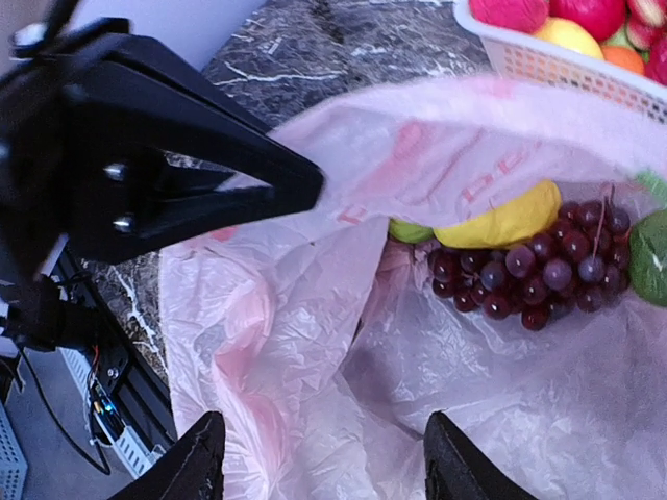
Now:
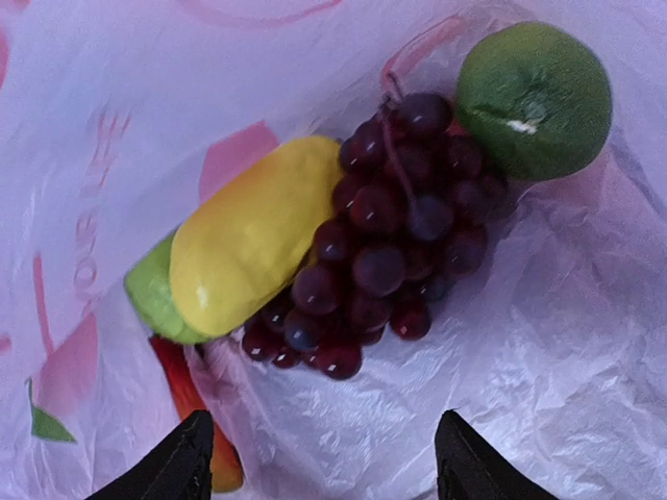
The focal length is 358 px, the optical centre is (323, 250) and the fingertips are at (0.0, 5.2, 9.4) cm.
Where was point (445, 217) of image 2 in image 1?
[600, 275]
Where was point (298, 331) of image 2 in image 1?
[492, 275]
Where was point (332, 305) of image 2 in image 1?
[522, 274]
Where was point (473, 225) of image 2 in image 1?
[605, 290]
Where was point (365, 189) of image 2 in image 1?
[574, 232]
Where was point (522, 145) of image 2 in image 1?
[650, 271]
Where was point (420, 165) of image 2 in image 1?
[605, 242]
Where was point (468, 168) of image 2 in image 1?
[619, 262]
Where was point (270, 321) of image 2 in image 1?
[464, 259]
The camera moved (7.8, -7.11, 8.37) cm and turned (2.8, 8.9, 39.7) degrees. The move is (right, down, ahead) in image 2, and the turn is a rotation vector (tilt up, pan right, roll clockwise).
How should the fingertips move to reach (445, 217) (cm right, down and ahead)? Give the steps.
In image 1: (600, 275)
Lens distortion: too large to triangulate
Depth ≈ 12.8 cm
Right of the camera = (x - centre x) * depth / focal length = (445 - 323) * 12.8 / 358 = 4.4 cm
Down from the camera = (y - centre y) * depth / focal length = (217 - 250) * 12.8 / 358 = -1.2 cm
From the fingertips = (right, down, depth) - fingertips = (4.4, -1.2, 12.8) - (0.0, 5.2, 9.4) = (4.4, -6.4, 3.4) cm
Would closing now pinch that exact spot? no
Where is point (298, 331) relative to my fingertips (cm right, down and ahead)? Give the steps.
In image 1: (492, 275)
Lens distortion: too large to triangulate
Depth ≈ 14.5 cm
Right of the camera = (x - centre x) * depth / focal length = (298 - 323) * 14.5 / 358 = -1.0 cm
Down from the camera = (y - centre y) * depth / focal length = (331 - 250) * 14.5 / 358 = 3.3 cm
From the fingertips = (right, down, depth) - fingertips = (-1.0, 3.3, 14.5) - (0.0, 5.2, 9.4) = (-1.0, -1.9, 5.1) cm
Would closing now pinch that exact spot? no
